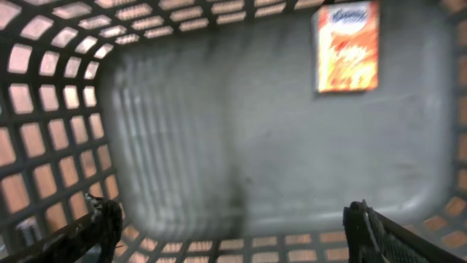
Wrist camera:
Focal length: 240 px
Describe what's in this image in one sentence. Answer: A view down into a dark basket with perforated sides, with a small orange packet with a blue and white logo lying near one edge and dark gripper tips at the bottom of the frame.
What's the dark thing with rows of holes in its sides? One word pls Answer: Basket
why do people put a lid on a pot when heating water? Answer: So it boils faster
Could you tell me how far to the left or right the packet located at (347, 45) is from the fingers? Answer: Just about 102 mm to the right.
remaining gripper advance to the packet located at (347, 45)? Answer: Something like 152 mm.
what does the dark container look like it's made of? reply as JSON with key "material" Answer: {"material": "plastic"}
